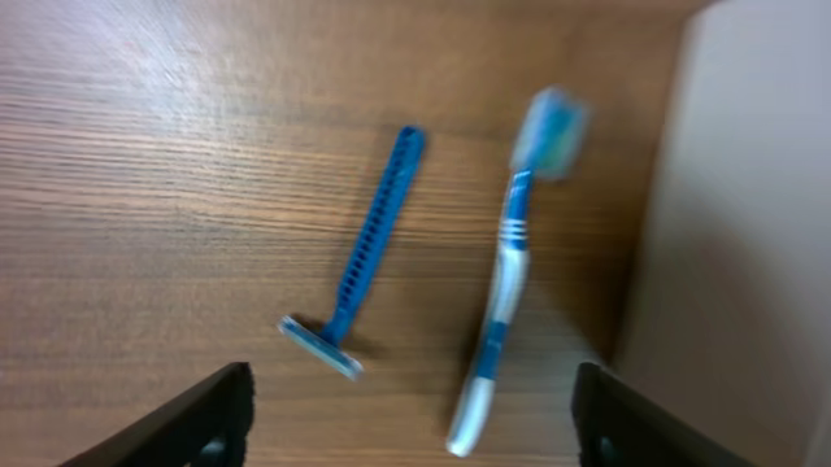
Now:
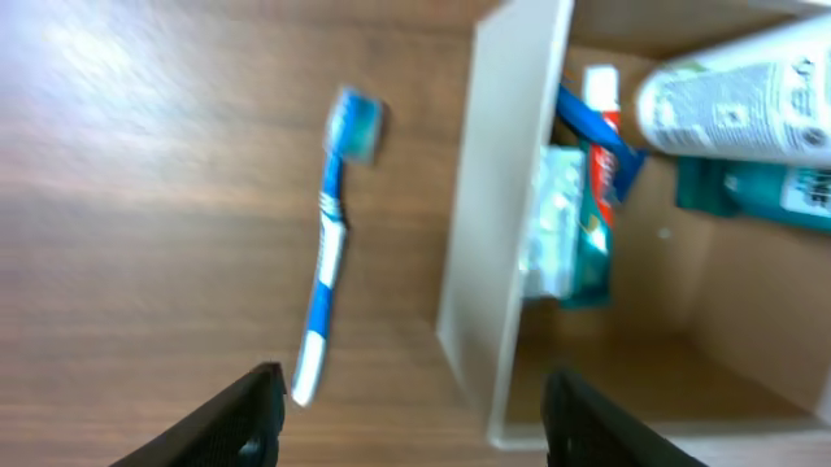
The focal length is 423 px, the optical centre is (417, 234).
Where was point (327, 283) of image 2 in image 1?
[503, 323]
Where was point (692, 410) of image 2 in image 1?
out of view
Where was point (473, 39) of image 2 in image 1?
[686, 30]
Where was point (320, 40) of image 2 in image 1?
[511, 35]
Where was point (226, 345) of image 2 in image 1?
[381, 390]
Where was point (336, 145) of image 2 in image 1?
[530, 161]
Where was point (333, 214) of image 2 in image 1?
[516, 241]
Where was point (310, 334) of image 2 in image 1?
[480, 380]
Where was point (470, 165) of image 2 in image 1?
[693, 183]
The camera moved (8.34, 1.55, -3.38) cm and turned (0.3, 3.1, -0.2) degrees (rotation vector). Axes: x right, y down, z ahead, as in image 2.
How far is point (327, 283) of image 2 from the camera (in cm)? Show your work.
In image 1: (503, 323)
Lens distortion: small
Corrected for the turn = (503, 323) rotated by (-0.3, -3.1, 0.2) degrees = (479, 325)
Parallax in x = 479 − 327 = 152 px
Pixels from centre = 479 − 417 = 62 px
Depth = (focal length × move right − pixels from centre × move ahead) ÷ parallax = (423 × 8.34 − 62 × (-3.38)) ÷ 152 = (3527.82 − (-209.56)) ÷ 152 = 3737.38 ÷ 152 = 24.6 cm
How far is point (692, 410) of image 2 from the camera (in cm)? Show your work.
In image 1: out of view, so can't triangulate
Estimated depth ≈ 21.2 cm
